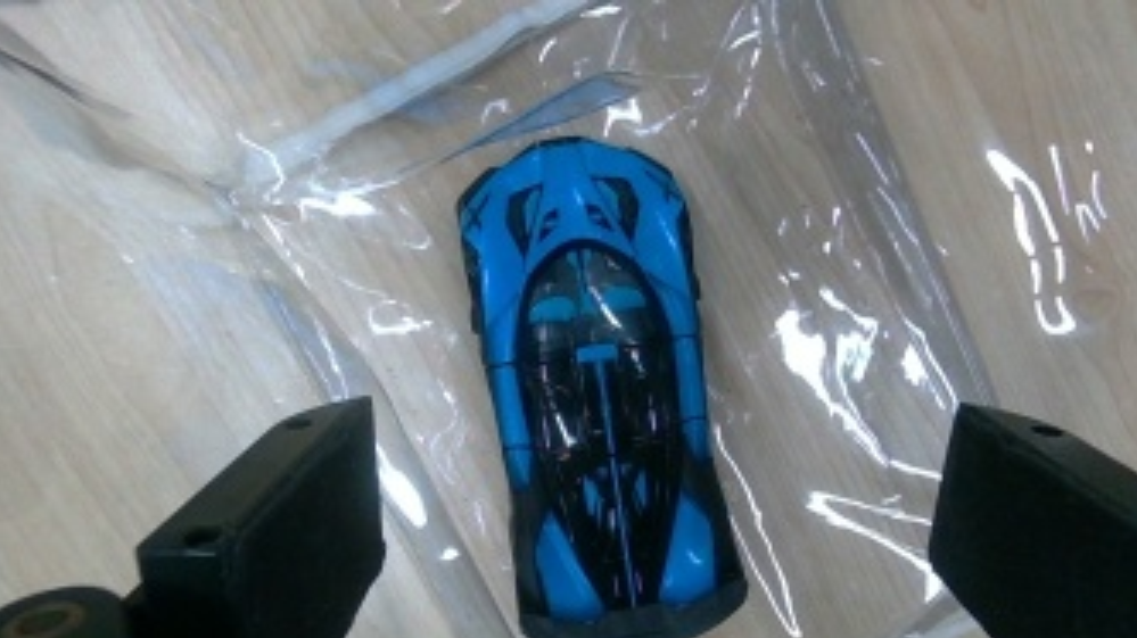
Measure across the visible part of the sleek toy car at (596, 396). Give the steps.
True span ≈ 6.3 cm
Opposite edges: (496, 412), (705, 379)
Span in pixels = √((705 − 496)² + (412 − 379)²) = 212 px
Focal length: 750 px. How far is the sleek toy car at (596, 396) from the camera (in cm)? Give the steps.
Distance from the camera = focal length × true span / span in pixels = 750 × 6.3 / 212 = 22.3 cm
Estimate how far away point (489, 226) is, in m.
0.21
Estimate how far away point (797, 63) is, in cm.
23.5
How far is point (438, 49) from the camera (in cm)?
22.5
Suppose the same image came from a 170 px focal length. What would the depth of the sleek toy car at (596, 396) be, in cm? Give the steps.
Distance from the camera = focal length × true span / span in pixels = 170 × 6.3 / 212 = 5.1 cm
